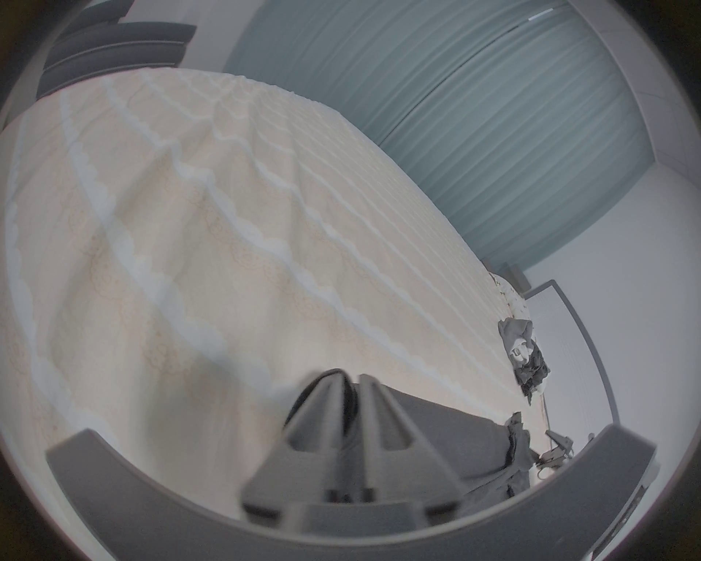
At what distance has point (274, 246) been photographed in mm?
131

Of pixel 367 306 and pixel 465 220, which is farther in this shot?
pixel 465 220

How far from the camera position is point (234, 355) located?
8.5 cm

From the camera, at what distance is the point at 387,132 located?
1118mm

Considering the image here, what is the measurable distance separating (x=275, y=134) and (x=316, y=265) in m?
0.238

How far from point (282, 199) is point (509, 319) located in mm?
817

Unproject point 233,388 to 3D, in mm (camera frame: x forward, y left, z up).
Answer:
(77, 57, -53)

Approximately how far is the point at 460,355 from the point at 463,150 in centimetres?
145.2

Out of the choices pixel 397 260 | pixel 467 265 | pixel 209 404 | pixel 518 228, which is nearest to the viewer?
pixel 209 404

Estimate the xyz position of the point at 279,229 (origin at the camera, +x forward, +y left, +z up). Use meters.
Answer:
(0.142, 0.055, 0.040)

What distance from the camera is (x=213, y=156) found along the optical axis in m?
0.130

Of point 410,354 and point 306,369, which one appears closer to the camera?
point 306,369

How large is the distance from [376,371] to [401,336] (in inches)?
2.16

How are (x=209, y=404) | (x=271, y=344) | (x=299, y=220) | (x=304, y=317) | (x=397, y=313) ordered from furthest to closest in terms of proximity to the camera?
(x=397, y=313)
(x=299, y=220)
(x=304, y=317)
(x=271, y=344)
(x=209, y=404)

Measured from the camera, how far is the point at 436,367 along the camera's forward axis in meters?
0.191

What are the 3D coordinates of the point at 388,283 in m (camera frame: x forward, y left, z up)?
(0.213, -0.044, -0.004)

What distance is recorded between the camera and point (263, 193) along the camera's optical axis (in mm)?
151

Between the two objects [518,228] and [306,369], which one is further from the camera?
[518,228]

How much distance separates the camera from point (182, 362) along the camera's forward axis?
0.065 metres

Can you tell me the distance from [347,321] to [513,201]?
68.63 inches

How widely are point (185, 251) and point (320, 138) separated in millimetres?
401

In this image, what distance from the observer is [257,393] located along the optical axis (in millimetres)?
83

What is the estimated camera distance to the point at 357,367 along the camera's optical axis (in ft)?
0.424
